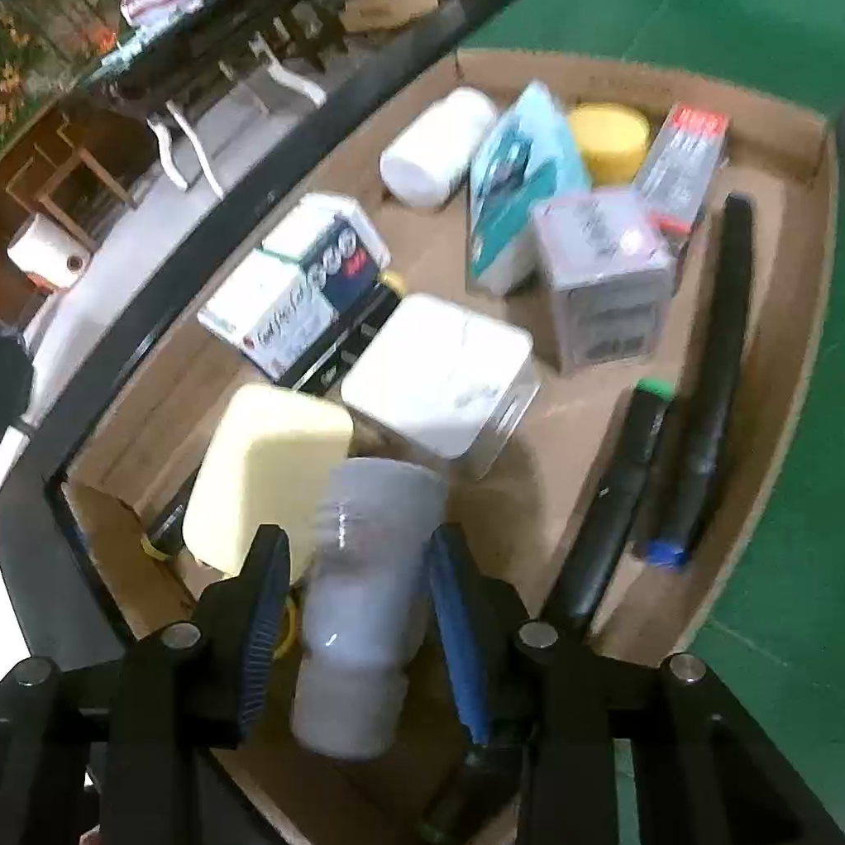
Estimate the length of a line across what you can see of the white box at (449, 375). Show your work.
Physical span ~ 4.3 cm
Endpoints: (404, 441), (489, 317)
Apparent span = sqrt((489 - 404)**2 + (441 - 317)**2) = 150 px
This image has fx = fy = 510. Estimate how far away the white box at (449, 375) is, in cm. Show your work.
Distance = focal length * physical span / apparent span = 510 * 4.3 / 150 = 14.6 cm
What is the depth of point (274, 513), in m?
0.145
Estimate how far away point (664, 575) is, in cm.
11.0
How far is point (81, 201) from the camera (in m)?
2.061
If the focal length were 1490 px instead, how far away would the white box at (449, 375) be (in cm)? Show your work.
Distance = focal length * physical span / apparent span = 1490 * 4.3 / 150 = 42.7 cm
